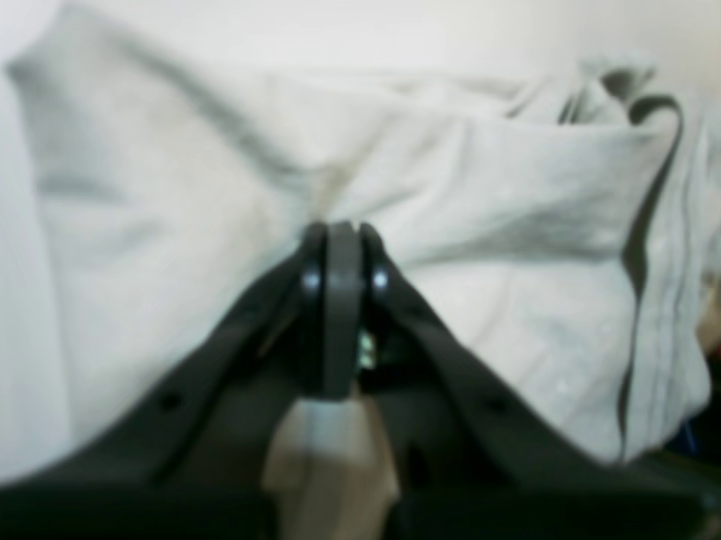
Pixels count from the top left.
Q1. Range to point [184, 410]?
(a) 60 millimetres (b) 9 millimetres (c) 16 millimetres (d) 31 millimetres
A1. a

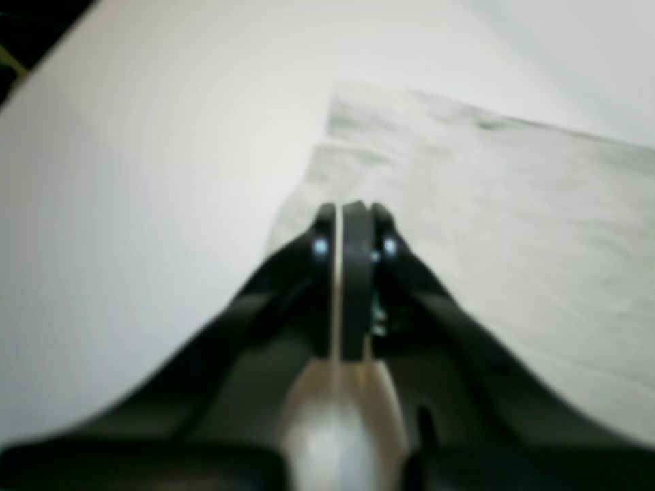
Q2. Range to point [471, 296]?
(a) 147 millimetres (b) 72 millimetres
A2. a

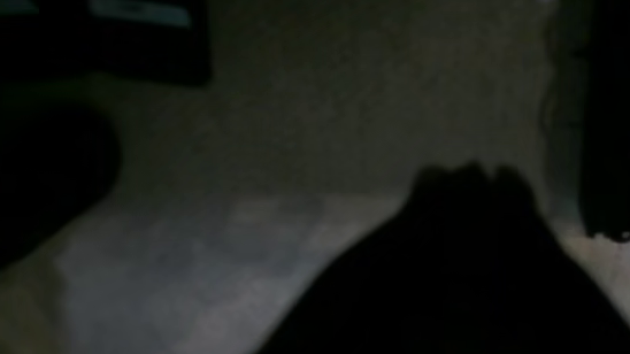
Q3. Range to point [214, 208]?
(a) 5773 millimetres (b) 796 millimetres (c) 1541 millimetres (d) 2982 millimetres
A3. b

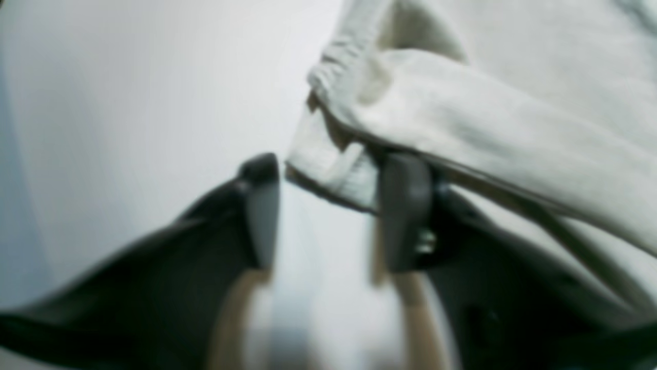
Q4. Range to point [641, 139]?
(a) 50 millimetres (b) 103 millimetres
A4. b

